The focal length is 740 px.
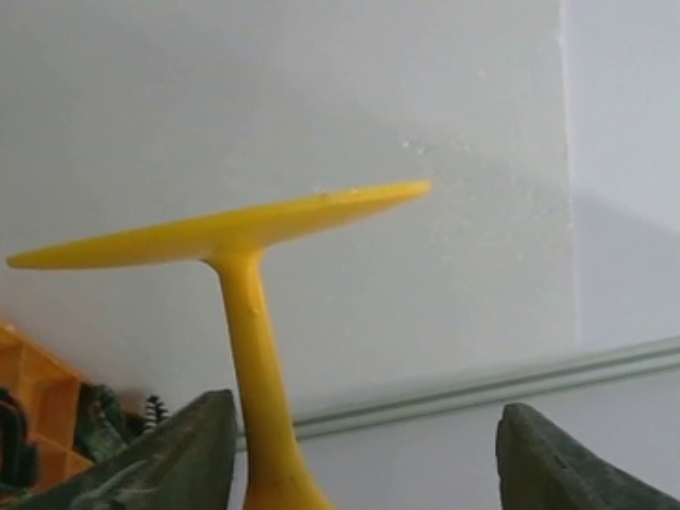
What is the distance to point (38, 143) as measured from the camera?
0.548 metres

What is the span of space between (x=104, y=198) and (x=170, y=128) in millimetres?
96

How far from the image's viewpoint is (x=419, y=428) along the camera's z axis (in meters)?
0.930

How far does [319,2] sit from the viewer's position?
1.550ft

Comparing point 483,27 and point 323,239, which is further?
point 323,239

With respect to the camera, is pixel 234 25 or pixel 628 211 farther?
pixel 628 211

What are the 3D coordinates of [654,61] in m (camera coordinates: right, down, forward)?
(0.224, -0.137, 0.527)

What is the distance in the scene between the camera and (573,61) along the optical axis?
1.714 feet

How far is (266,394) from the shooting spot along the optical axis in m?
0.144

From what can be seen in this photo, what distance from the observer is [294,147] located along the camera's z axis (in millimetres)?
571

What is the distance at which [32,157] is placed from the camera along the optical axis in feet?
1.830

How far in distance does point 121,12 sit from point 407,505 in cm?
64.9

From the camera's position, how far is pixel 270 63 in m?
0.506

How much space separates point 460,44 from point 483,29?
18 mm

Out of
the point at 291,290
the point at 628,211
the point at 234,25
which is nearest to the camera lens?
the point at 234,25

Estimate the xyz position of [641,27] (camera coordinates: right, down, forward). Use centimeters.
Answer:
(20.4, -15.3, 50.3)

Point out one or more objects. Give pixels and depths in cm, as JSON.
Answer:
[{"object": "stem", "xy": [253, 369], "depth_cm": 14.4}]

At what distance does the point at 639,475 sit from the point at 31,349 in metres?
0.679
